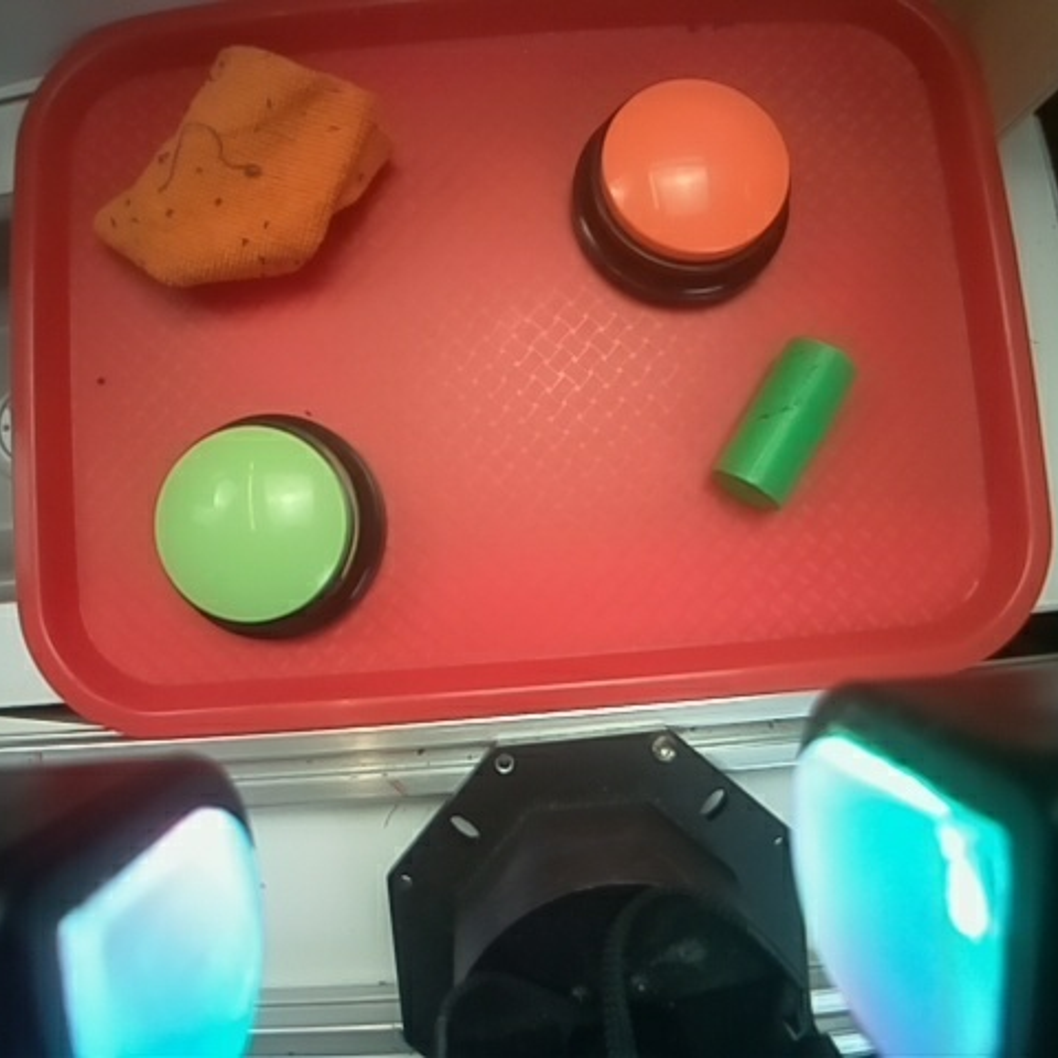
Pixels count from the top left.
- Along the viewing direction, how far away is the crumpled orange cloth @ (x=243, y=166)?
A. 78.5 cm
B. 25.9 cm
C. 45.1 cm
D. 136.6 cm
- B
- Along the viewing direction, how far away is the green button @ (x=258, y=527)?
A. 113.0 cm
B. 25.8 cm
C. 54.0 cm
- B
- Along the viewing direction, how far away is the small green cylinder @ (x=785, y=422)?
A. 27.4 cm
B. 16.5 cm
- A
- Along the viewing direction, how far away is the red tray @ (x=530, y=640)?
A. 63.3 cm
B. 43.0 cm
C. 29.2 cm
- C
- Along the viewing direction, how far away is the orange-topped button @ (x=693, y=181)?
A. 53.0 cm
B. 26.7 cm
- B
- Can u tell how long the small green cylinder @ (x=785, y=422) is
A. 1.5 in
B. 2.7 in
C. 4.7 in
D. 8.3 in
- B
